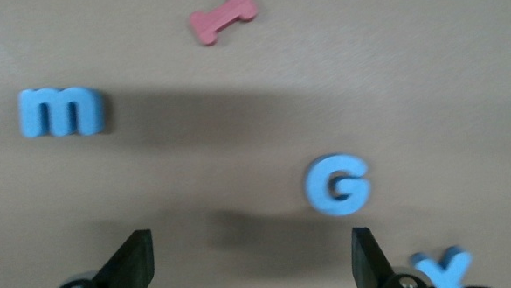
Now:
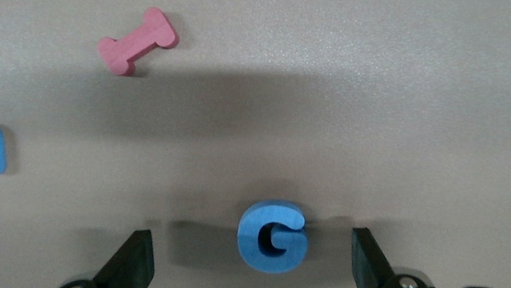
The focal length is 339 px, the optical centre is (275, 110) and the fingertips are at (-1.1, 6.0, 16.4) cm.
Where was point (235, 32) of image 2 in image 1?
[303, 11]
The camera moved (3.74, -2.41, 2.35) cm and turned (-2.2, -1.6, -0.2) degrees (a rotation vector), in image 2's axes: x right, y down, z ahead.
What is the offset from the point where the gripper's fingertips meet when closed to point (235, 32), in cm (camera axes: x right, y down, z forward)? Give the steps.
Match in image 1: (303, 11)
Lens distortion: small
With the camera's turn undone = (303, 11) rotated by (2.2, 1.6, 0.2) degrees = (313, -3)
Parallax in x = 313 - 235 = 78 px
Pixels from centre = 313 - 275 = 38 px
Depth = (focal length × move right - pixels from centre × move ahead) / parallax = (339 × 3.74 - 38 × 2.35) / 78 = (1267.86 - 89.3) / 78 = 1178.56 / 78 = 15.1 cm
Right of the camera = (x - centre x) × depth / focal length = (235 - 275) × 15.1 / 339 = -1.8 cm
Down from the camera = (y - centre y) × depth / focal length = (32 - 110) × 15.1 / 339 = -3.5 cm
Offset = (right, down, depth) - fingertips = (-1.8, -3.5, 15.1) - (-1.1, 6.0, 16.4) = (-0.7, -9.5, -1.3) cm
Is that point where the fingertips would close? no
